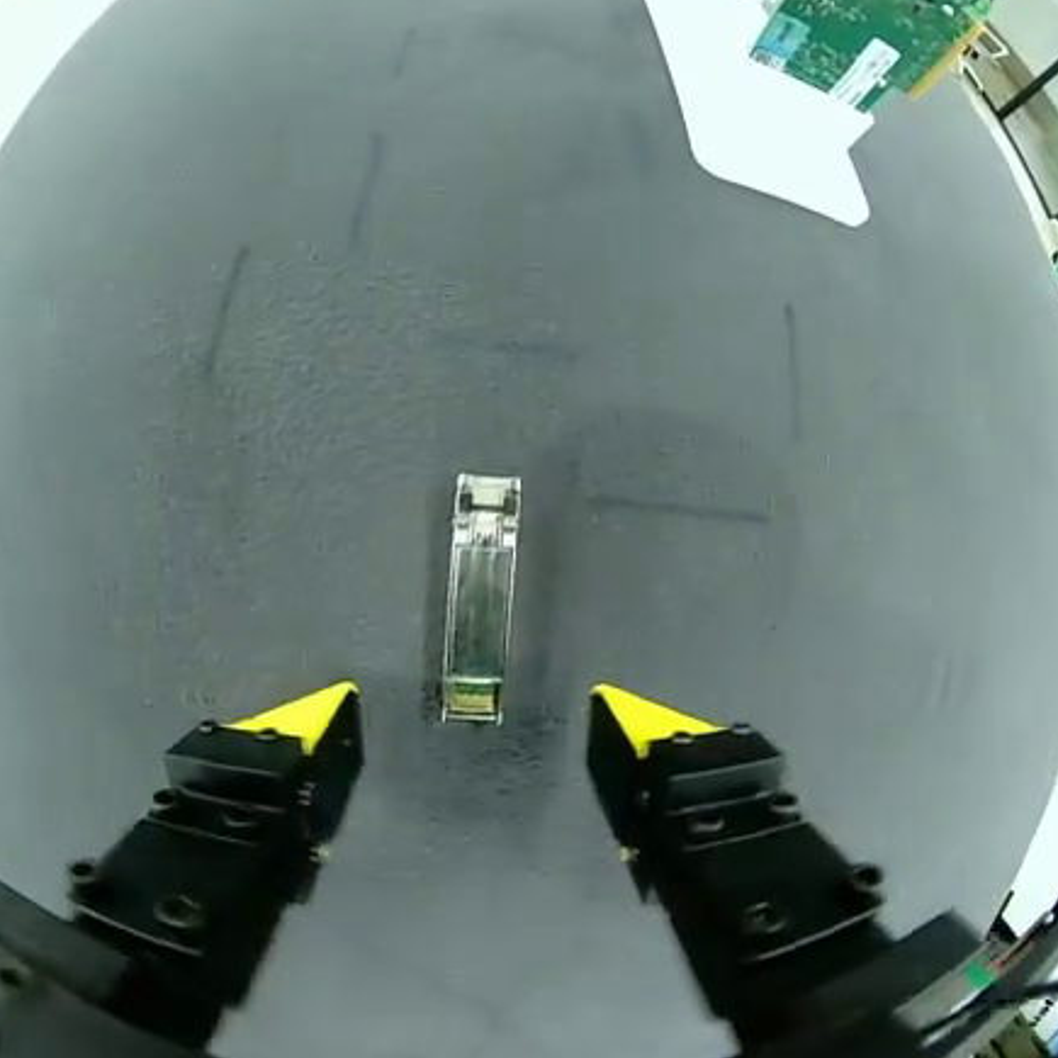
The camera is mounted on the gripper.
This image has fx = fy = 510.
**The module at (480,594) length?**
5.9 cm

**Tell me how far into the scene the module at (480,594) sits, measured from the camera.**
11.8 cm

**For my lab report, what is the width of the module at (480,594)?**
1.5 cm

